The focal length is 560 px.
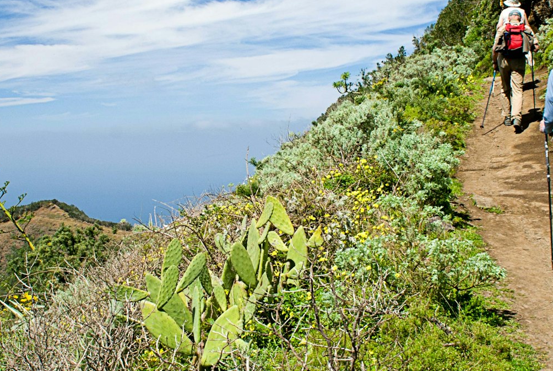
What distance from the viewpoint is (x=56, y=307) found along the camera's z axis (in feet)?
17.8

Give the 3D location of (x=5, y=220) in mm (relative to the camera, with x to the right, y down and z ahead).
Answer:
(-2855, 358, 5809)

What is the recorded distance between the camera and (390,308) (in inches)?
190

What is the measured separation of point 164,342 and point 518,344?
9.73 feet

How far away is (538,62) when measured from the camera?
15.3m

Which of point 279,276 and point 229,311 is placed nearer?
point 229,311

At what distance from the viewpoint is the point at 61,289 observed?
24.0ft

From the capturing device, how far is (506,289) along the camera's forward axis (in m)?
6.01

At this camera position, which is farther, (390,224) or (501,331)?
(390,224)

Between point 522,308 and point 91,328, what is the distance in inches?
158

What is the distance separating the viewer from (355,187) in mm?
8589

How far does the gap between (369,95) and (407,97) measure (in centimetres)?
252

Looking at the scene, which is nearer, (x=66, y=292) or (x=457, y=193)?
(x=66, y=292)

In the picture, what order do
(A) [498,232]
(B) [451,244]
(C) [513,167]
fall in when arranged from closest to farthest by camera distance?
(B) [451,244]
(A) [498,232]
(C) [513,167]

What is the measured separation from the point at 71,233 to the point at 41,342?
939 centimetres

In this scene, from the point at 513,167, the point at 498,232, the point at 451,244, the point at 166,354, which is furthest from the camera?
the point at 513,167

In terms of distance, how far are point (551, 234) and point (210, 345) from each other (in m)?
4.02

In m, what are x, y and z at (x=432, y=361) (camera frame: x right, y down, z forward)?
(1.14, 1.29, 4.37)

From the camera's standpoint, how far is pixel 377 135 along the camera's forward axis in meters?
9.80

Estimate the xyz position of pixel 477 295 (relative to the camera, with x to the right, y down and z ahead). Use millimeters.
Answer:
(1945, 1050, 5722)

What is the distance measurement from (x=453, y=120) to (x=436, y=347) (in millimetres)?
8780

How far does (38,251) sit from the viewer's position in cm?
674

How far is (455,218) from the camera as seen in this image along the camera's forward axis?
25.9ft
